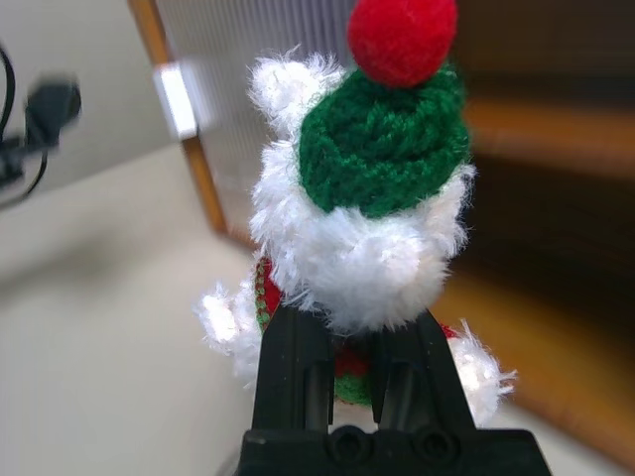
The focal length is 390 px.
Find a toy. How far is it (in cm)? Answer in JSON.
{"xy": [362, 190], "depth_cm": 6.8}
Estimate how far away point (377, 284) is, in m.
0.069
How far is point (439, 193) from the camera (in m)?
0.073
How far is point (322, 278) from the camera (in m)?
0.074
